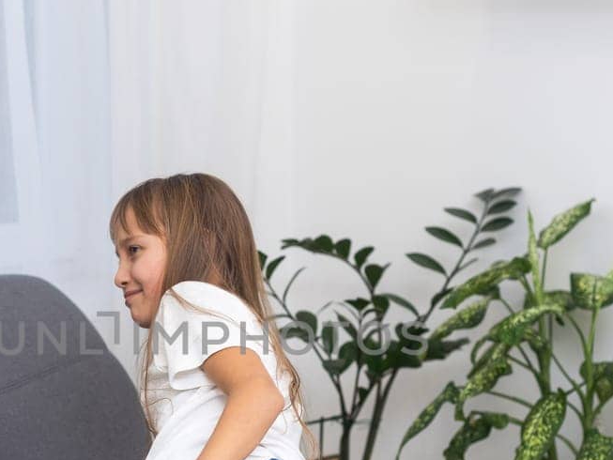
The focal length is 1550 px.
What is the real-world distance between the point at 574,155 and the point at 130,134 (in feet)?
2.81

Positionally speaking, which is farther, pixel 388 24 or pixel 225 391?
pixel 388 24

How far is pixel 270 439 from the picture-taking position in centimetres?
187

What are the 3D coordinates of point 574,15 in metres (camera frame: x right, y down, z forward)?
(0.51, -0.41, 3.02)

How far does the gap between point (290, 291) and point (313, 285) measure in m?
0.05

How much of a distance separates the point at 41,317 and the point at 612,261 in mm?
1123

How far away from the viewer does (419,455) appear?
10.9ft

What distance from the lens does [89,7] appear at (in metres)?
2.89

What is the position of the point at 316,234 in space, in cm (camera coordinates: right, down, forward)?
(2, 1, 347)

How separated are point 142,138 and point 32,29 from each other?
1.13 feet

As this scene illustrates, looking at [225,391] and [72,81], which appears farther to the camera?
[72,81]

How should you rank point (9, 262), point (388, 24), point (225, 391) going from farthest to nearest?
1. point (388, 24)
2. point (9, 262)
3. point (225, 391)

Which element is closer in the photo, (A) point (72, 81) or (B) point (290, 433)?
(B) point (290, 433)

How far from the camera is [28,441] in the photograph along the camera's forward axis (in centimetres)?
237

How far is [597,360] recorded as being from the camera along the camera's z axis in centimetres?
306

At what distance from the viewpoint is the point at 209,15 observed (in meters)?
3.18

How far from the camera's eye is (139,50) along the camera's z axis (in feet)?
9.91

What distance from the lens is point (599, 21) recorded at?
2984mm

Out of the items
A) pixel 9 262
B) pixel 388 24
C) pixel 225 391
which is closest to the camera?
pixel 225 391

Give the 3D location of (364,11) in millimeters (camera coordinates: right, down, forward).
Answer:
(121, -460, 3330)

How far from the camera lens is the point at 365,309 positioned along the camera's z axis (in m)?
3.06

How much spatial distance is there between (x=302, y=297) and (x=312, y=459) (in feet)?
1.48

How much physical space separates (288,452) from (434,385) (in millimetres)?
1401
